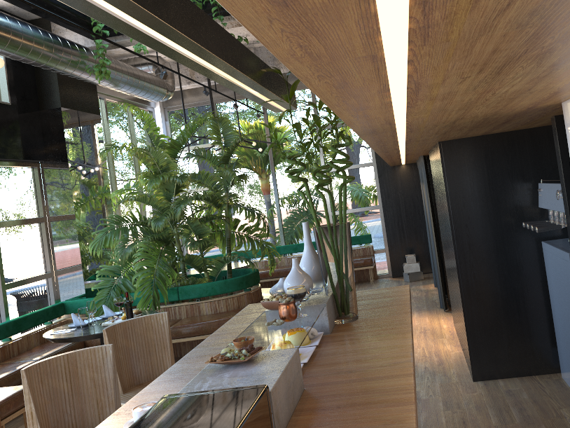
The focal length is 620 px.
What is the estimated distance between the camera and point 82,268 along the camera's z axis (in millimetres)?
8108

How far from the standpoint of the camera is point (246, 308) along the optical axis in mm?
4216

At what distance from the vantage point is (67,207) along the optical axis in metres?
8.08

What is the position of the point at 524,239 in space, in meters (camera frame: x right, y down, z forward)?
(1.98, 0.21, 5.04)

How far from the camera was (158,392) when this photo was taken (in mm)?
2569

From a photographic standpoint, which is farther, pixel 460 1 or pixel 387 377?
pixel 387 377

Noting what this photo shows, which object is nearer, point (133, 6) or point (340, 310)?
point (133, 6)

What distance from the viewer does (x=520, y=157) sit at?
5.01m

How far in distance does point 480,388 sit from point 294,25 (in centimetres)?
463

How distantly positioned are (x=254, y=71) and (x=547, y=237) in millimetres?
3204

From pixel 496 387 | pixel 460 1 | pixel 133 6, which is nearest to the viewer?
pixel 460 1

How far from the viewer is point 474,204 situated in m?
5.10

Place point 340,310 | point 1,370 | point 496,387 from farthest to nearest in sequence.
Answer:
point 1,370 > point 496,387 > point 340,310

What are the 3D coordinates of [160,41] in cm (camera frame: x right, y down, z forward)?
(-41, -56, 204)

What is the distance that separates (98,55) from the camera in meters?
7.39

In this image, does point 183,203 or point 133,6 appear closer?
point 133,6

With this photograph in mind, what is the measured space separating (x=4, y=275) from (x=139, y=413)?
5.82 m

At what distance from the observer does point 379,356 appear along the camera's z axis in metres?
2.56

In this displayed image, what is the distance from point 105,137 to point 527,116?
7.75 m

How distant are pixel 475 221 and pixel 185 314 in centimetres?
400

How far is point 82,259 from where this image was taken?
8.11 m

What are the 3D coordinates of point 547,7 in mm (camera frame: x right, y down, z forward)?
(478, -376, 1084)

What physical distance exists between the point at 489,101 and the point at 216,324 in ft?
17.2
